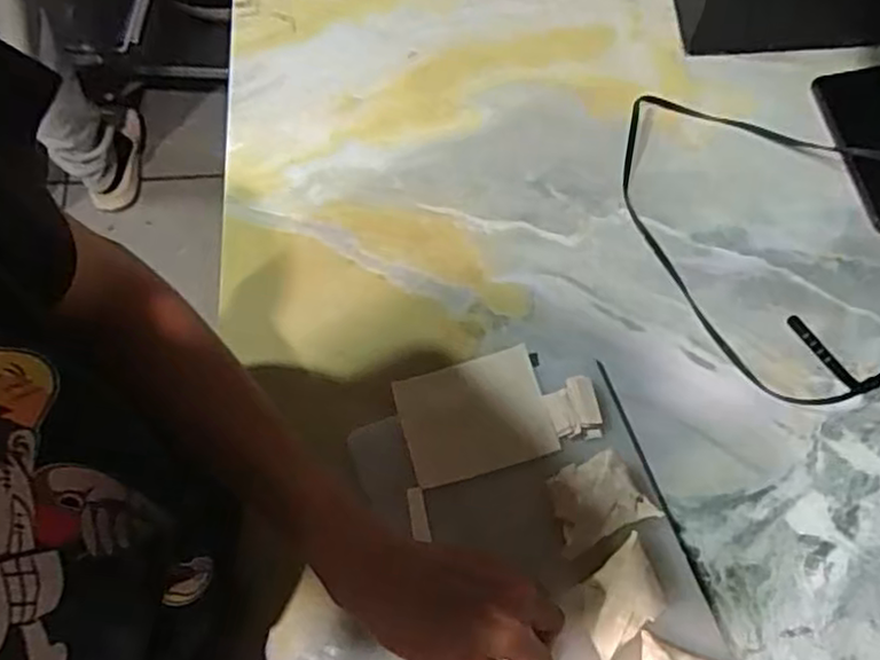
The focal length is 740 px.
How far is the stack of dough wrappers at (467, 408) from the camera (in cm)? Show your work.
Edges: (404, 440), (543, 397)
Physical size ≈ 10.5 cm
Size in pixels = √((543 - 404)² + (440 - 397)²) = 145 px
Distance = focal length · physical size / size in pixels = 740 · 10.5 / 145 = 53.6 cm
